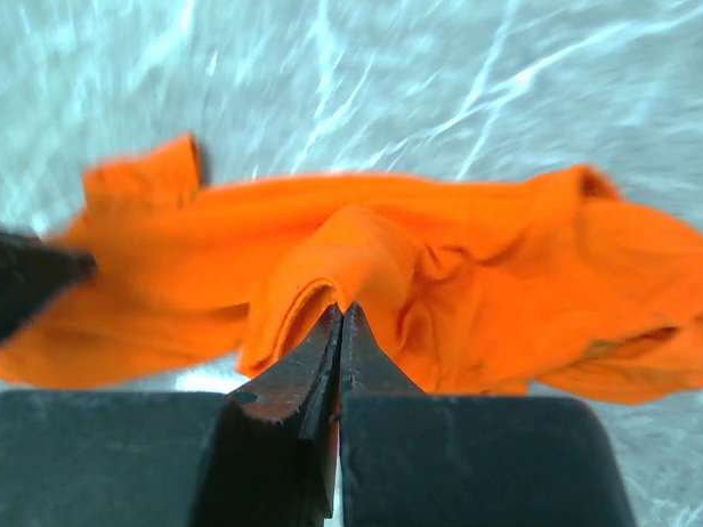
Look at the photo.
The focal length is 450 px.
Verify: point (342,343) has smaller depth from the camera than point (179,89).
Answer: yep
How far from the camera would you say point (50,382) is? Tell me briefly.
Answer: 12.3 inches or so.
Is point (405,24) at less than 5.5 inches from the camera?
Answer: nope
